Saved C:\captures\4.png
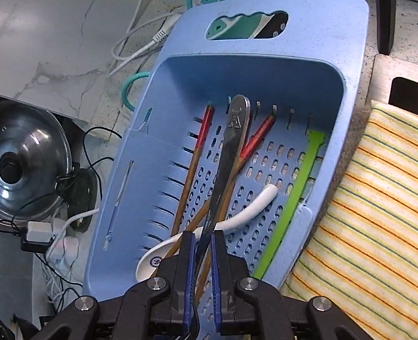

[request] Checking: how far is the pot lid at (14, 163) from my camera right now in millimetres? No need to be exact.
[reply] 370mm or so.
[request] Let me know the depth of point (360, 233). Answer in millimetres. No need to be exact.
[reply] Estimated at 117mm.
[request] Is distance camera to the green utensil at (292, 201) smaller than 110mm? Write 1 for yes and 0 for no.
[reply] 0
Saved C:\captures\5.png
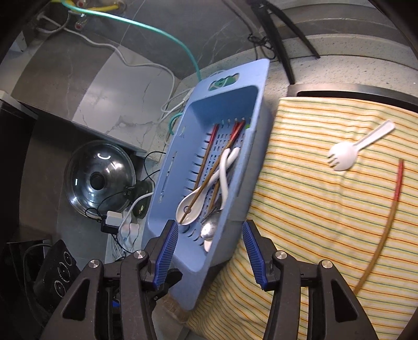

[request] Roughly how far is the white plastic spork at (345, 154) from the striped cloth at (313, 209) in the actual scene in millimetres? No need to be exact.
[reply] Roughly 71mm.
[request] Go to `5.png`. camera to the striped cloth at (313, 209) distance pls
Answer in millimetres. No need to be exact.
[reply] About 144mm.
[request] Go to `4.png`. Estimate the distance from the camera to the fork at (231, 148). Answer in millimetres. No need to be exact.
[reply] The depth is 118mm.
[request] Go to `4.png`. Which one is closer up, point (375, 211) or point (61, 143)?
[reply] I'd say point (375, 211).
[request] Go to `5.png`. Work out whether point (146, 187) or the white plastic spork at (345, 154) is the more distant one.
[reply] My answer is point (146, 187).
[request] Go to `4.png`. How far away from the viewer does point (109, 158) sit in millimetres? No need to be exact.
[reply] Its depth is about 390mm.
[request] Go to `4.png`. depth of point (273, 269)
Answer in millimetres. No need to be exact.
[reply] Depth: 102mm.
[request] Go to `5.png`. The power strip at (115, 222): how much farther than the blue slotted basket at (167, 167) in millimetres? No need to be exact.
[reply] The power strip at (115, 222) is farther by 158mm.
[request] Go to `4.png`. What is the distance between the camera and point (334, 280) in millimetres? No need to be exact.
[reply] Estimated at 120mm.
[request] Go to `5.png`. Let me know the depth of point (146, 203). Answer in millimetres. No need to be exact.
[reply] Roughly 477mm from the viewpoint.
